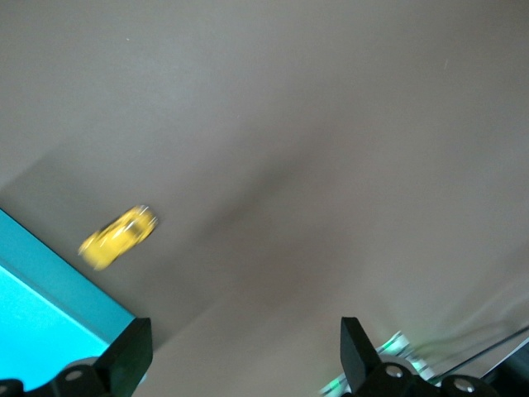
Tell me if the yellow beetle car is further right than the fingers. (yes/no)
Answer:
no
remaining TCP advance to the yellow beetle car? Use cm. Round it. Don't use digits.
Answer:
thirty centimetres
